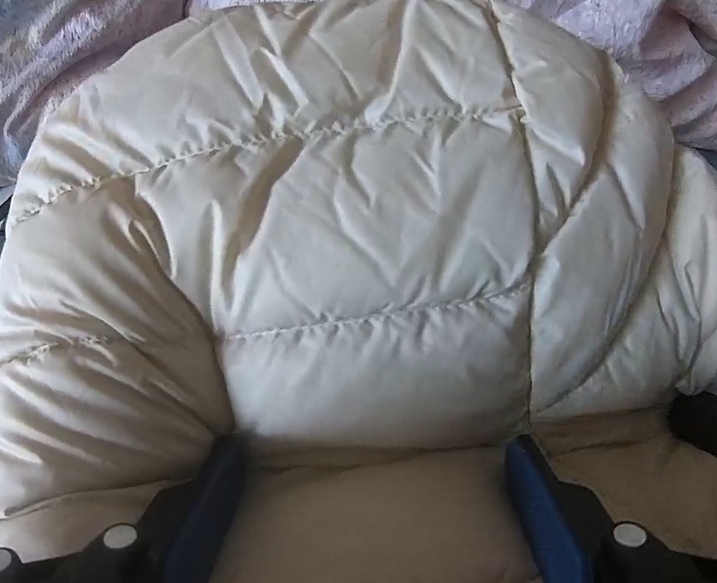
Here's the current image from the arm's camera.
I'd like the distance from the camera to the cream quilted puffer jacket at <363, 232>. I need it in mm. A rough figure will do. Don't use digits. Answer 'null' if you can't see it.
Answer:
ninety-two millimetres
